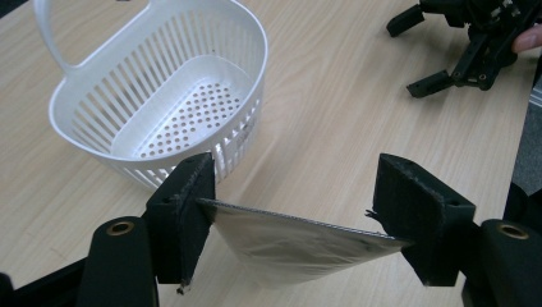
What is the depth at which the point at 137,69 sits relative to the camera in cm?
23.4

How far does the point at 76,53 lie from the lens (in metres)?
0.323

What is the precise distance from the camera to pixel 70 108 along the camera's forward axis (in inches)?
7.49

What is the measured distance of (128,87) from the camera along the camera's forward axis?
0.234 metres

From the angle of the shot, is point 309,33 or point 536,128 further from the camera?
point 536,128

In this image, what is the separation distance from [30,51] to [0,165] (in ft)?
0.476

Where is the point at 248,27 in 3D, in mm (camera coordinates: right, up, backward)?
(-19, 104, -229)

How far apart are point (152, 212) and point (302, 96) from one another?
0.262 metres

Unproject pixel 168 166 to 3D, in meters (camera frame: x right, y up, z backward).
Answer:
(-0.066, -0.008, -0.178)

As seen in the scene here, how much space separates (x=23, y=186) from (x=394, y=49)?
1.402ft

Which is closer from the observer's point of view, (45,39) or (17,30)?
(45,39)

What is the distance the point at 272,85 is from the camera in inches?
12.43

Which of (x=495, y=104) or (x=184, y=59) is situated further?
(x=495, y=104)

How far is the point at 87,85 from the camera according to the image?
0.651 feet

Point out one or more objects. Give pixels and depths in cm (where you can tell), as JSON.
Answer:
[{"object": "white basket", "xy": [159, 96], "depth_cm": 27.1}, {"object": "tabletop", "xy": [358, 108], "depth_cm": 30.8}, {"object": "shiny silver packet", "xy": [294, 247]}]

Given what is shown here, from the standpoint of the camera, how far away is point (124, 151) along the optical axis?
254mm

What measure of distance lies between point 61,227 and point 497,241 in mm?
298

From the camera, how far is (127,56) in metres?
0.219
